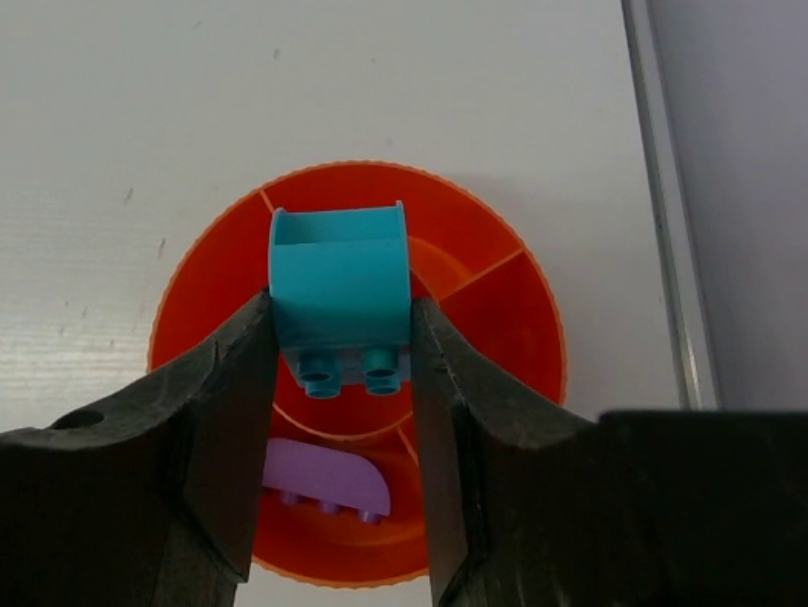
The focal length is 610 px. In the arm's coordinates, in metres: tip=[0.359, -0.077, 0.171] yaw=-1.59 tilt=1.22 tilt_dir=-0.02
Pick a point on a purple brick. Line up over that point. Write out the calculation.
Purple brick: pixel (323, 482)
Where the gripper would land: (343, 309)
Error right in the picture ≈ -0.011 m
Error up in the picture ≈ -0.044 m
Picture right, in the arm's axes = (cos(yaw), sin(yaw)) = (cos(-1.59), sin(-1.59)) = (-0.019, -1.000)
Picture up, in the arm's axes = (-sin(yaw), cos(yaw)) = (1.000, -0.019)
Move = error right × picture right + error up × picture up = -0.011 × (-0.019, -1.000) + (-0.044) × (1.000, -0.019) = (-0.044, 0.012) m
Goal = tip + move = (0.359, -0.077) + (-0.044, 0.012) = (0.315, -0.065) m
Distance to move = √((-0.044)² + 0.012²) = 0.046 m
Lined up already (within 0.02 m)? 0.046 ≥ 0.02, so no
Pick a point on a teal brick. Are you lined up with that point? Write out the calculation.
Teal brick: pixel (339, 291)
Where the gripper would land: (343, 309)
Error right in the picture ≈ 0.000 m
Error up in the picture ≈ 0.002 m
Picture right, in the arm's axes = (cos(yaw), sin(yaw)) = (cos(-1.59), sin(-1.59)) = (-0.019, -1.000)
Picture up, in the arm's axes = (-sin(yaw), cos(yaw)) = (1.000, -0.019)
Move = error right × picture right + error up × picture up = 0.000 × (-0.019, -1.000) + 0.002 × (1.000, -0.019) = (0.002, 0.000) m
Goal = tip + move = (0.359, -0.077) + (0.002, 0.000) = (0.361, -0.077) m
Distance to move = √(0.002² + 0.000²) = 0.002 m
Lined up (within 0.02 m)? 0.002 < 0.02, so yes
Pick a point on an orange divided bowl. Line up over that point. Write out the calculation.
Orange divided bowl: pixel (491, 315)
Where the gripper would land: (343, 309)
Error right in the picture ≈ 0.054 m
Error up in the picture ≈ 0.018 m
Picture right, in the arm's axes = (cos(yaw), sin(yaw)) = (cos(-1.59), sin(-1.59)) = (-0.019, -1.000)
Picture up, in the arm's axes = (-sin(yaw), cos(yaw)) = (1.000, -0.019)
Move = error right × picture right + error up × picture up = 0.054 × (-0.019, -1.000) + 0.018 × (1.000, -0.019) = (0.017, -0.054) m
Goal = tip + move = (0.359, -0.077) + (0.017, -0.054) = (0.376, -0.131) m
Distance to move = √(0.017² + (-0.054)²) = 0.057 m
Lined up already (within 0.02 m)? 0.057 ≥ 0.02, so no
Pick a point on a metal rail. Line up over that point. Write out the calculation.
Metal rail: pixel (653, 145)
Where the gripper would land: (343, 309)
Error right in the picture ≈ 0.169 m
Error up in the picture ≈ 0.134 m
Picture right, in the arm's axes = (cos(yaw), sin(yaw)) = (cos(-1.59), sin(-1.59)) = (-0.019, -1.000)
Picture up, in the arm's axes = (-sin(yaw), cos(yaw)) = (1.000, -0.019)
Move = error right × picture right + error up × picture up = 0.169 × (-0.019, -1.000) + 0.134 × (1.000, -0.019) = (0.131, -0.172) m
Goal = tip + move = (0.359, -0.077) + (0.131, -0.172) = (0.490, -0.249) m
Distance to move = √(0.131² + (-0.172)²) = 0.216 m
Lined up already (within 0.02 m)? 0.216 ≥ 0.02, so no
